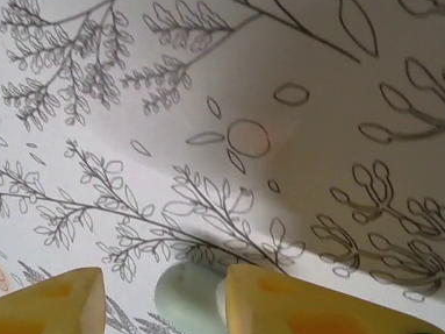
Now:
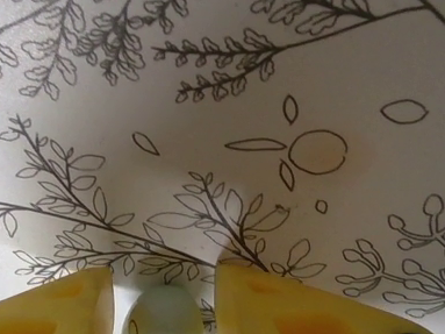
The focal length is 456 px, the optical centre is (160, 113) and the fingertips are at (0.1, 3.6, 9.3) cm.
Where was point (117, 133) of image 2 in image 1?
[122, 142]
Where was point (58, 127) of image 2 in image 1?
[91, 143]
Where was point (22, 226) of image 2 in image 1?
[95, 221]
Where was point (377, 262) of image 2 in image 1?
[345, 238]
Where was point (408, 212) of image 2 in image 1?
[344, 184]
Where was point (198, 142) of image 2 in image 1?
[169, 142]
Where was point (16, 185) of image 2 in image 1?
[83, 189]
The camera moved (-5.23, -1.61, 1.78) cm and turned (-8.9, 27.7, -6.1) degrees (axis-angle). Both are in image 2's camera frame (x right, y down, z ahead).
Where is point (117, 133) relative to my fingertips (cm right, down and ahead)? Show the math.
In image 1: (122, 142)
Lens distortion: small
Without the rotation = (122, 142) rotated by (8.9, -27.7, 6.1) degrees = (-130, 50)
Shift in x = -130 − 117 = -247 px
Pixels from centre = -130 − 160 = -290 px
Depth = (focal length × move right − pixels from centre × move ahead) / shift = (456 × (-5.23) − (-290) × 1.78) / (-247) = (-2384.88 − (-516.2)) / (-247) = -1868.68 / (-247) = 7.6 cm
Right of the camera = (x − centre x) × depth / focal length = (117 − 160) × 7.6 / 456 = -0.7 cm
Down from the camera = (y − centre y) × depth / focal length = (133 − 113) × 7.6 / 456 = 0.3 cm
From the fingertips = (right, down, depth) − fingertips = (-0.7, 0.3, 7.6) − (0.1, 3.6, 9.3) = (-0.8, -3.3, -1.7) cm
If I closed now, would that point be between the fingertips? no
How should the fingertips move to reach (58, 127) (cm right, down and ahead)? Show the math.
In image 1: (91, 143)
Lens distortion: small
Without the rotation = (91, 143) rotated by (8.9, -27.7, 6.1) degrees = (-175, 46)
Shift in x = -175 − 58 = -233 px
Pixels from centre = -175 − 160 = -335 px
Depth = (focal length × move right − pixels from centre × move ahead) / shift = (456 × (-5.23) − (-335) × 1.78) / (-233) = (-2384.88 − (-596.3)) / (-233) = -1788.58 / (-233) = 7.7 cm
Right of the camera = (x − centre x) × depth / focal length = (58 − 160) × 7.7 / 456 = -1.7 cm
Down from the camera = (y − centre y) × depth / focal length = (127 − 113) × 7.7 / 456 = 0.2 cm
From the fingertips = (right, down, depth) − fingertips = (-1.7, 0.2, 7.7) − (0.1, 3.6, 9.3) = (-1.8, -3.4, -1.6) cm
If I closed now, would that point be between the fingertips? no
